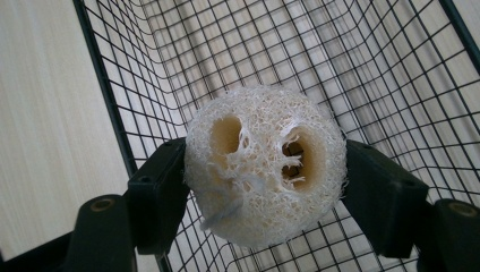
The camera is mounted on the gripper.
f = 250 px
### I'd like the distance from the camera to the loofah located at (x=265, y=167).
3.1 inches

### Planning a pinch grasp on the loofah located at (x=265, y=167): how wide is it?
2.2 inches

